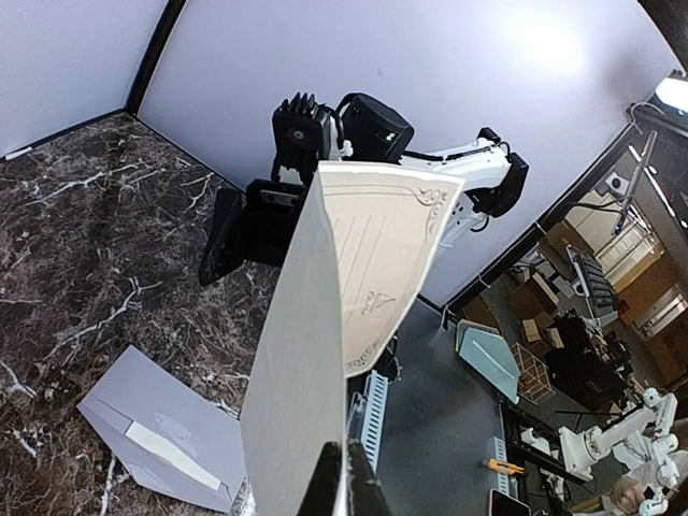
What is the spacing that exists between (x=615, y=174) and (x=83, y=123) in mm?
1212

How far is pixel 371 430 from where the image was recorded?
572 mm

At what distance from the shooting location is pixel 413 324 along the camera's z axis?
34.01 inches

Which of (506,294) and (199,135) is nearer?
(199,135)

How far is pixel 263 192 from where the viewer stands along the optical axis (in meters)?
0.290

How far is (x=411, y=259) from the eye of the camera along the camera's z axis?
0.217 meters

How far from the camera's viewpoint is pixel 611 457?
8.927 feet

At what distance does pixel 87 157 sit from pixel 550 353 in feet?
12.482

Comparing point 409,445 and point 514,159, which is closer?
point 514,159

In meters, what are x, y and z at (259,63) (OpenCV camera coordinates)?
(-0.169, -0.440, 0.740)

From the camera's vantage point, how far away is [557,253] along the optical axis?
810 mm

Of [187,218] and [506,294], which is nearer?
[187,218]

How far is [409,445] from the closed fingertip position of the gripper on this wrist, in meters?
0.585

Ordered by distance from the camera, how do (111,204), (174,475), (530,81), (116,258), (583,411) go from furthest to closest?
(583,411)
(530,81)
(111,204)
(116,258)
(174,475)

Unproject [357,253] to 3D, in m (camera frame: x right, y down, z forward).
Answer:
(0.012, -0.003, 0.196)

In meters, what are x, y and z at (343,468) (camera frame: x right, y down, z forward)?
(0.002, 0.048, 0.077)

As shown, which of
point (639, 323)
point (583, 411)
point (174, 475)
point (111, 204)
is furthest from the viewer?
point (639, 323)

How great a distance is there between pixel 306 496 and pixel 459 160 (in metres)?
0.455

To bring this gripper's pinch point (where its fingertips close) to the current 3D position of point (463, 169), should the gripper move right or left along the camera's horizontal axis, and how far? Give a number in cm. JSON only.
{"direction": "right", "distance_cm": 16.2}

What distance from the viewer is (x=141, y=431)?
1.201ft

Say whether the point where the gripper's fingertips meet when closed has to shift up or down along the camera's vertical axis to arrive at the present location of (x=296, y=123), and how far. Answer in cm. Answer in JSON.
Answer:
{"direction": "up", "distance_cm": 14.0}

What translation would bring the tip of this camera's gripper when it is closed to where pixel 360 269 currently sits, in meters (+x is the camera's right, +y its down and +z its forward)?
(0.012, -0.049, 0.109)

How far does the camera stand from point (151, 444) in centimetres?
36.3

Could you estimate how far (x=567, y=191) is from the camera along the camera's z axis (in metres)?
0.737

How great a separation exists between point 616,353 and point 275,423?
4203 millimetres

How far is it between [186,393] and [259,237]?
0.272m

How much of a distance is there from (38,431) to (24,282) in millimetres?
210
